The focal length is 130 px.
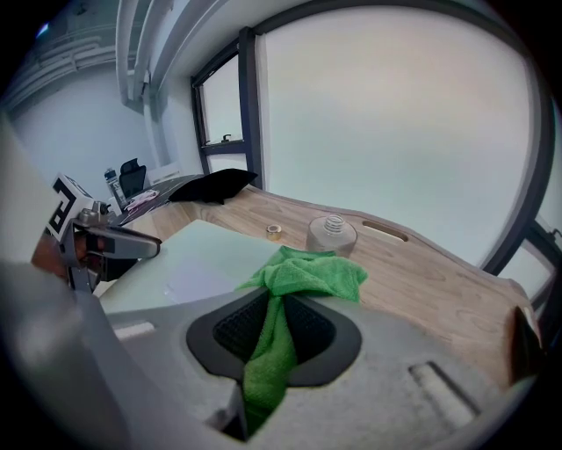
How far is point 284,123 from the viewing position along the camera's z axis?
2.280 ft

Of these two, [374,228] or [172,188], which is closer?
[374,228]

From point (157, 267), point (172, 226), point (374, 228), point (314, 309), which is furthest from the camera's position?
point (172, 226)

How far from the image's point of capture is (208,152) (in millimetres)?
1262

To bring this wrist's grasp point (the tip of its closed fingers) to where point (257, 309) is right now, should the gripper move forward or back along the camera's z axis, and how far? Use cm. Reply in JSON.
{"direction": "back", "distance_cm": 2.1}

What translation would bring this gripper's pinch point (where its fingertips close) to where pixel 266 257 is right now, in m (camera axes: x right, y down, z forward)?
(-0.008, -0.013, 0.046)

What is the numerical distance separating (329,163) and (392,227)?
0.500m

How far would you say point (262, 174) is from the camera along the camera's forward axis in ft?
3.218

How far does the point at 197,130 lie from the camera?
1149 mm

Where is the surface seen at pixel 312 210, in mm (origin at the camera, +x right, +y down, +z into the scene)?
(90, -35, 354)

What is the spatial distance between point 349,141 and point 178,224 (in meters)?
0.764

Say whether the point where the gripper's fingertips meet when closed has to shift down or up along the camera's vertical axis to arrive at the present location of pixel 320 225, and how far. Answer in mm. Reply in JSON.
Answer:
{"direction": "up", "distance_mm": 50}

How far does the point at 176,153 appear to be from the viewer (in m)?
1.119

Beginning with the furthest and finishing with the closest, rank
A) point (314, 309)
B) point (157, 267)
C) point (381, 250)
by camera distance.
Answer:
point (381, 250)
point (157, 267)
point (314, 309)

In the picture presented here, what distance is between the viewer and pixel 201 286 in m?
0.119

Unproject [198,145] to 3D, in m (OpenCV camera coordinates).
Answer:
(-0.905, -0.879, 1.246)

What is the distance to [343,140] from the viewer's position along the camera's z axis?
1.803ft

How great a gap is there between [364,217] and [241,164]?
0.988 metres

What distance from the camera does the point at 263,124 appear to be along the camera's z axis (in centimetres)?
78.5

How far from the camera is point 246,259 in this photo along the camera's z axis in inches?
5.89

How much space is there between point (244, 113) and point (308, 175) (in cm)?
58.7

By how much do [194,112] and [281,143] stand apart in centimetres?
116.1

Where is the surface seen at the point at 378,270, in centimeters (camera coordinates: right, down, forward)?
(16.7, 8.0, 18.8)

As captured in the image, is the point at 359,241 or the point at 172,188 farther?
the point at 172,188

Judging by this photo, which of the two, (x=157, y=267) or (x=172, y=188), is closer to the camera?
(x=157, y=267)

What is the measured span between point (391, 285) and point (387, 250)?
82 mm

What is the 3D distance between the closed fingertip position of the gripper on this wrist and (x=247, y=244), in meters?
0.077
